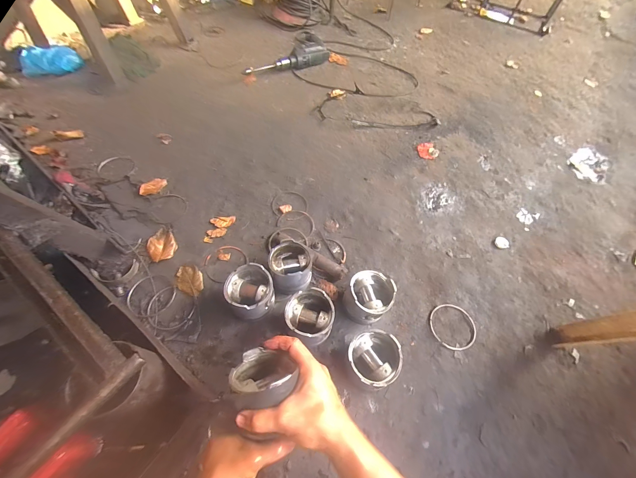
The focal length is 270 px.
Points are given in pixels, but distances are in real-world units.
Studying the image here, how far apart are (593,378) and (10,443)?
1006 millimetres

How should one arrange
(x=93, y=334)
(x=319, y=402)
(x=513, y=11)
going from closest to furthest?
(x=319, y=402), (x=93, y=334), (x=513, y=11)

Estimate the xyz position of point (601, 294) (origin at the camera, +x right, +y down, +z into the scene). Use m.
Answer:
(0.679, 0.132, 0.658)

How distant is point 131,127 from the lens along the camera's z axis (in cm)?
86.2

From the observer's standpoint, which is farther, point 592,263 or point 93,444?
point 592,263

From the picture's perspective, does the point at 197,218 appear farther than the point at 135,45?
No

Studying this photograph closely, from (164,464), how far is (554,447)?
2.229 feet

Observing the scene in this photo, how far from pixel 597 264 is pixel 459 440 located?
1.943ft

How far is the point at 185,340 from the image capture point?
0.556m

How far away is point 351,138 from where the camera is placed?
0.904 m

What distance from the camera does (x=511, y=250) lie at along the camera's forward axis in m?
0.714

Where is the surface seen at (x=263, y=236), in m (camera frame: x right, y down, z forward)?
(-0.142, -0.006, 0.710)

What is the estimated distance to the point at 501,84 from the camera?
3.751 feet

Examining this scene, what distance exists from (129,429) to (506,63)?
6.280ft

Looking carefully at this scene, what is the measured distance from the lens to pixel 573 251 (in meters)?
0.721

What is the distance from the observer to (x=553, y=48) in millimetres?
1343

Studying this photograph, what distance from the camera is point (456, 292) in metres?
0.645

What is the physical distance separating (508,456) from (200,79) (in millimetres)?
1372

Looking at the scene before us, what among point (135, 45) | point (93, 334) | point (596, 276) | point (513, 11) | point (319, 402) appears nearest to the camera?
point (319, 402)

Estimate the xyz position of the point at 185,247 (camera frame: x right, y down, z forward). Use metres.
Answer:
(-0.325, 0.021, 0.670)

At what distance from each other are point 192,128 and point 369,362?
2.828 feet

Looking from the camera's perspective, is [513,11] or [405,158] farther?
[513,11]

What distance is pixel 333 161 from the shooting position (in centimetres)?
84.1
